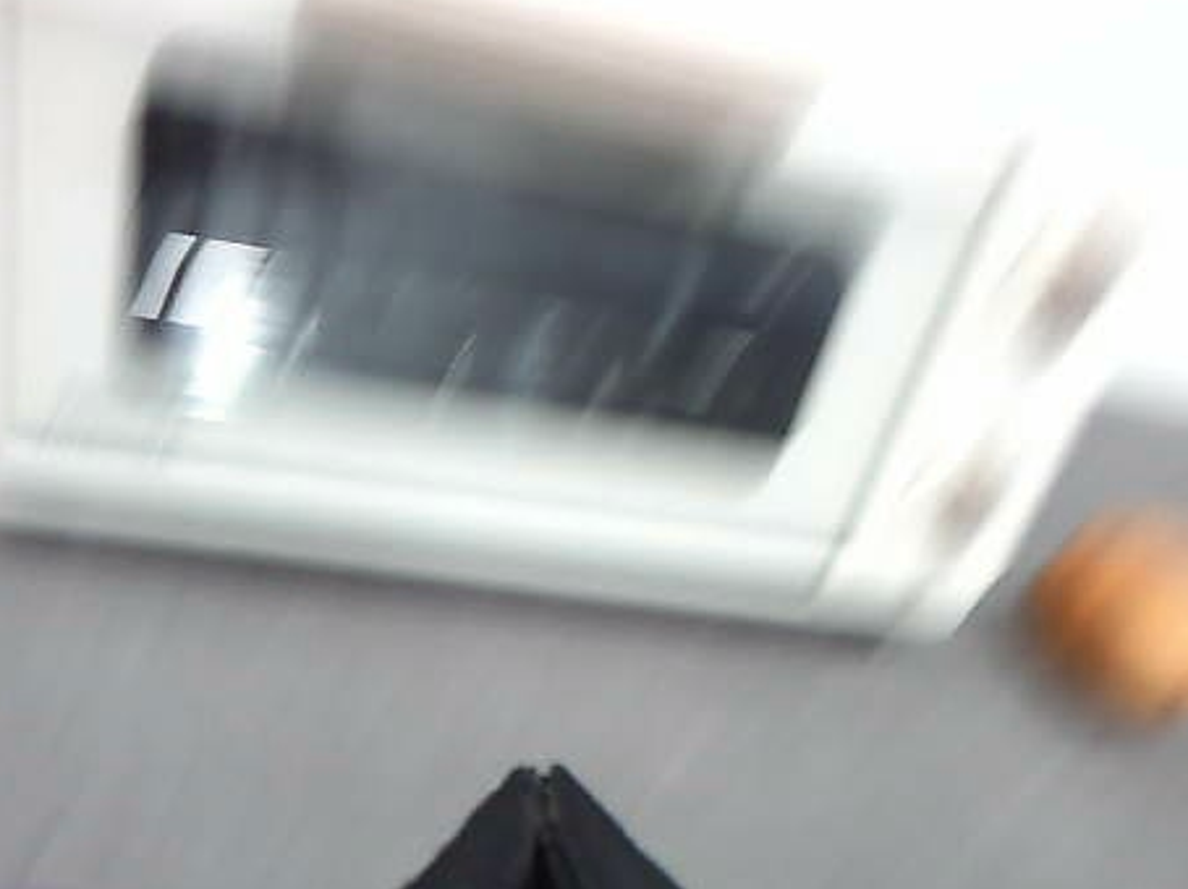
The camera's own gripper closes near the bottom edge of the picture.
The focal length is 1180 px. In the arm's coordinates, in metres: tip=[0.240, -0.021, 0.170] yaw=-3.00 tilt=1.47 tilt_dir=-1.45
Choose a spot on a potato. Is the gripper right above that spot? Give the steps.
Potato: pixel (1152, 615)
Spot straight below the gripper: below the picture
Error right in the picture ≈ 0.258 m
Error up in the picture ≈ 0.301 m
Picture right, in the arm's axes = (cos(yaw), sin(yaw)) = (cos(-3.00), sin(-3.00)) = (-0.990, -0.141)
Picture up, in the arm's axes = (-sin(yaw), cos(yaw)) = (0.141, -0.990)
Move = error right · picture right + error up · picture up = 0.258 · (-0.990, -0.141) + 0.301 · (0.141, -0.990) = (-0.213, -0.334) m
Goal = tip + move = (0.240, -0.021) + (-0.213, -0.334) = (0.027, -0.355) m
Length of the move = √((-0.213)² + (-0.334)²) = 0.396 m
Lined up (within 0.02 m)? 0.396 ≥ 0.02, so no
